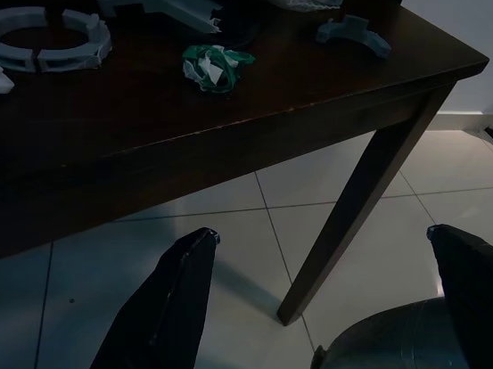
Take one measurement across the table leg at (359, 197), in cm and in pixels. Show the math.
True span ~ 5.4 cm
Edge pixels: (344, 188), (373, 207)
Apparent span = sqrt((373 - 344)**2 + (207 - 188)**2) = 35 px
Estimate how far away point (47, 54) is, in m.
0.214
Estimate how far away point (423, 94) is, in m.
0.404
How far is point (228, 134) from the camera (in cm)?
23.8
